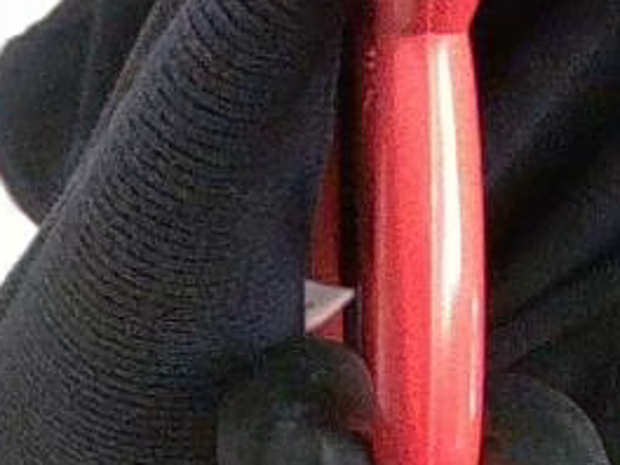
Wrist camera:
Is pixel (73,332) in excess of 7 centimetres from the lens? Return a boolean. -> true
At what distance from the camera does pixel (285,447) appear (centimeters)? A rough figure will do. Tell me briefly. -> 7 centimetres from the camera.
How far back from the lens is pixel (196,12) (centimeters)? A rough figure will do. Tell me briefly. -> Roughly 8 centimetres.
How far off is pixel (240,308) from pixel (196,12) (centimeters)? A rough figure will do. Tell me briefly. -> About 3 centimetres, straight-line.
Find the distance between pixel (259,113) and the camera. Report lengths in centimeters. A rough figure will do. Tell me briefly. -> It's about 9 centimetres away.
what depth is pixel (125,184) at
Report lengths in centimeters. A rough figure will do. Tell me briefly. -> Around 9 centimetres.
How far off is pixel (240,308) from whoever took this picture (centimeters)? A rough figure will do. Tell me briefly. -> Looks like 9 centimetres.
